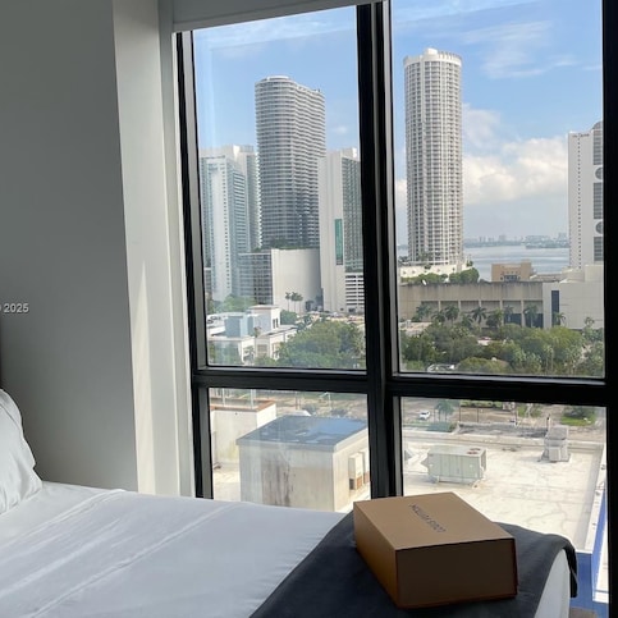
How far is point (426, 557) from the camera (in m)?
1.676
